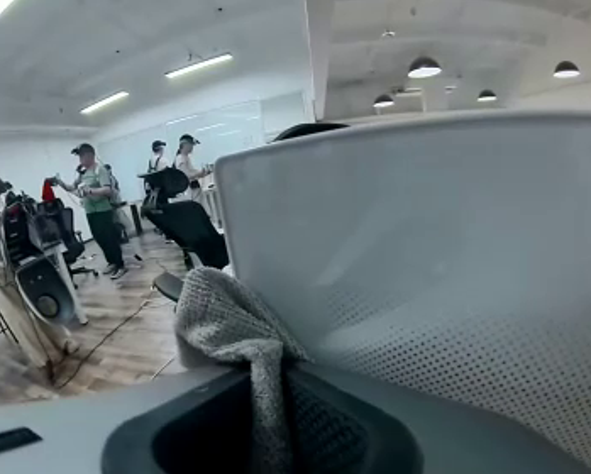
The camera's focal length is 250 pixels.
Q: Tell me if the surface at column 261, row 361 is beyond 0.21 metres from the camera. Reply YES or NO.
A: NO
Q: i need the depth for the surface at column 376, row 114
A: 6.20 metres
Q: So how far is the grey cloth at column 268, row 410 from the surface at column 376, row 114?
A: 7.25 metres
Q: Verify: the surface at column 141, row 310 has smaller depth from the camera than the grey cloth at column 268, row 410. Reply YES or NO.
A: NO
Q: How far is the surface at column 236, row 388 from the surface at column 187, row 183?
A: 1.38 metres
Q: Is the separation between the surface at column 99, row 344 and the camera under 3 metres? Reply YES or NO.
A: YES
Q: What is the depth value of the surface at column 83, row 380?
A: 1.21 metres
